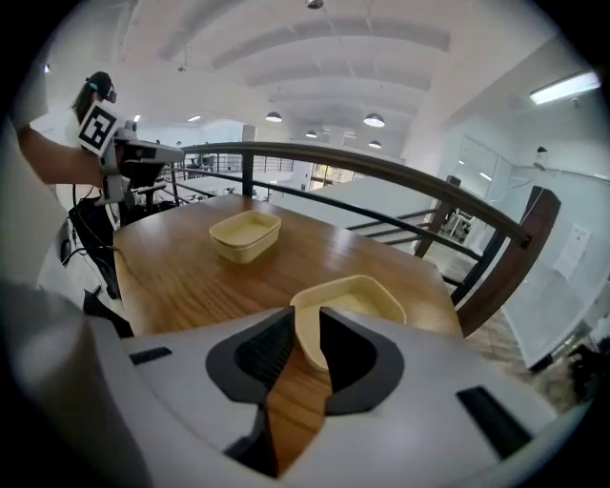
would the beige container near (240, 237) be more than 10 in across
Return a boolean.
false

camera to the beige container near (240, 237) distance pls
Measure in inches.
It's 14.0 in away.

